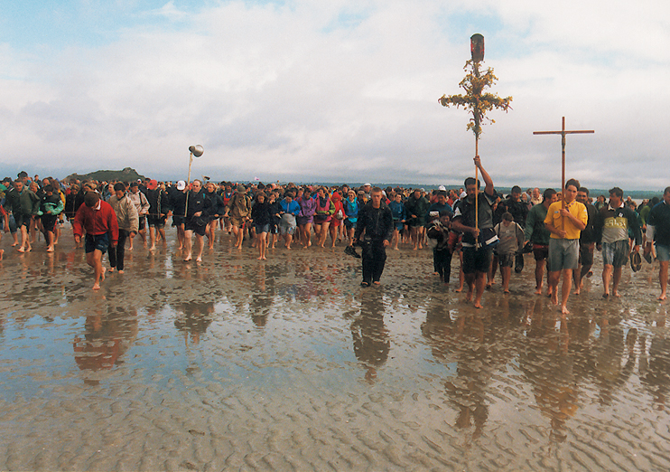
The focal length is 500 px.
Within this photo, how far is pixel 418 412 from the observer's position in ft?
12.8

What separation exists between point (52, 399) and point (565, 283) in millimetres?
6705

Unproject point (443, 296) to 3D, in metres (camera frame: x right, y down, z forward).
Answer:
(1.87, 1.03, 8.52)

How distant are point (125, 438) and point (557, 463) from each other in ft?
9.47

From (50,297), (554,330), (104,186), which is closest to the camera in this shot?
(554,330)

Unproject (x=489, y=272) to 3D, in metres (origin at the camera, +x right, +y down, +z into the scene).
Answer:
(2.96, 0.70, 9.48)

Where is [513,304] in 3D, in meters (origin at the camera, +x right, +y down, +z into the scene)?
(2.86, 1.09, 7.97)

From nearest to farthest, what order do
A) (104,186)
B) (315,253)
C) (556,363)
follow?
1. (556,363)
2. (315,253)
3. (104,186)

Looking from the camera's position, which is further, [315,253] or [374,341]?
[315,253]

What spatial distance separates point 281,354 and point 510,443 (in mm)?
2538

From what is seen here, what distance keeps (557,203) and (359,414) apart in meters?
5.34

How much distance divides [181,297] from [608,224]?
7.31 meters

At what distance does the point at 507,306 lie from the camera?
7.76 m

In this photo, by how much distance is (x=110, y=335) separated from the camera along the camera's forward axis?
581cm

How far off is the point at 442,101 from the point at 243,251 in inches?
274

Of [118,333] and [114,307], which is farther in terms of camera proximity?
[114,307]

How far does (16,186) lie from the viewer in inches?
524

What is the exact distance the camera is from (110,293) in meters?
8.09

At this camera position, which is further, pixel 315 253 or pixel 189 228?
pixel 315 253

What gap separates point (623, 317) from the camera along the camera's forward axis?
23.5 ft

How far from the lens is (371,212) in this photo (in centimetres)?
950

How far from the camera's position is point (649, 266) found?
12789 mm

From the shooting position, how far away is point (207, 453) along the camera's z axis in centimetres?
326
